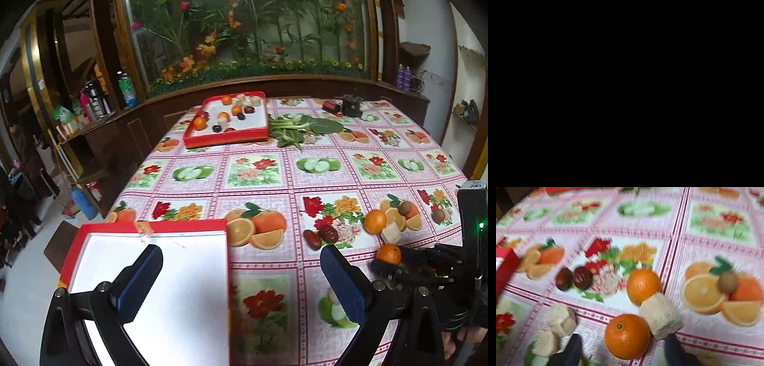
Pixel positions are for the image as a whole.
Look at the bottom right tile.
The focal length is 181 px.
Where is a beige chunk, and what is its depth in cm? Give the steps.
Pixel: (661, 316)
Opposite edges: (647, 324), (675, 305)
Apparent size = √((675 − 647)² + (324 − 305)²) = 34 px
True size ≈ 2.5 cm
Distance = focal length × true size ÷ apparent size = 181 × 2.5 ÷ 34 = 13.3 cm
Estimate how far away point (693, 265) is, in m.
0.179
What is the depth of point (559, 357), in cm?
8.8
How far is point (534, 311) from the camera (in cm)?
18.4
